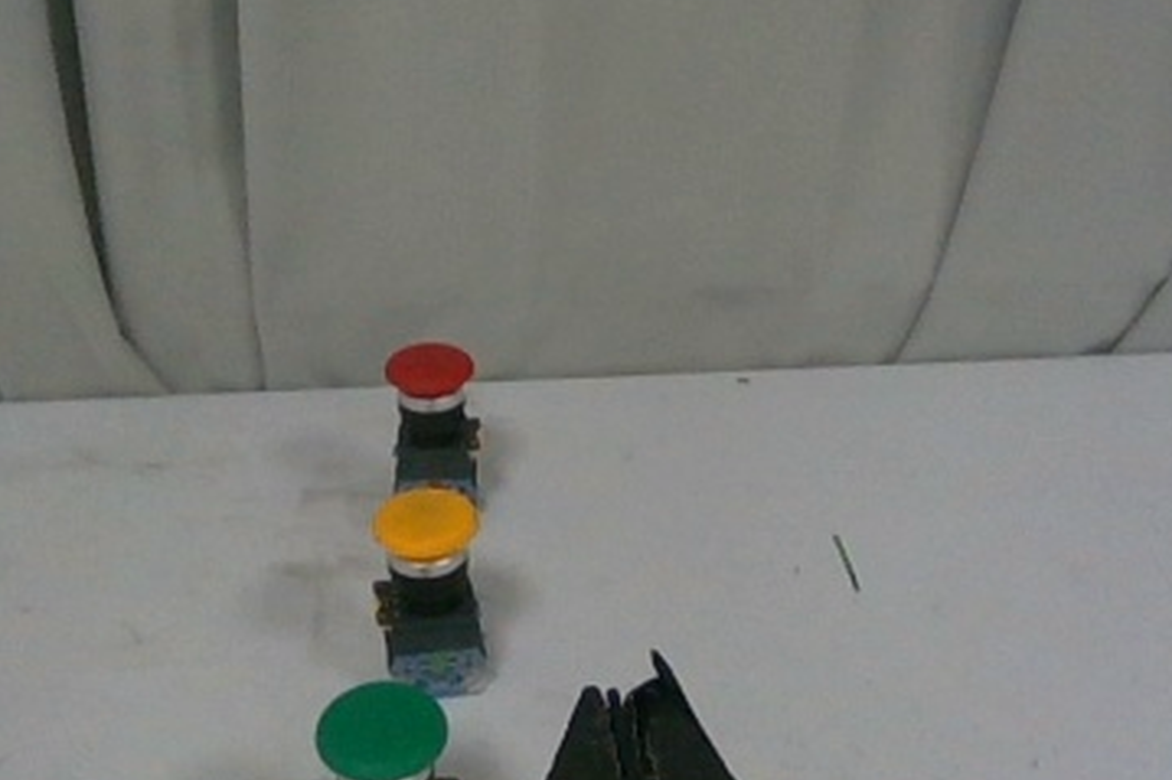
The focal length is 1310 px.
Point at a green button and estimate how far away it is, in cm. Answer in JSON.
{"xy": [380, 732], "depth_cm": 37.4}
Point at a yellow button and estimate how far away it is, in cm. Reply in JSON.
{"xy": [422, 527], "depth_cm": 45.2}
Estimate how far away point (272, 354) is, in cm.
66.5
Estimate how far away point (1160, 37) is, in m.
0.575
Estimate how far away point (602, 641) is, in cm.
51.3
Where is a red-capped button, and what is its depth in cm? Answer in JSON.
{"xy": [432, 370], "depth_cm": 55.1}
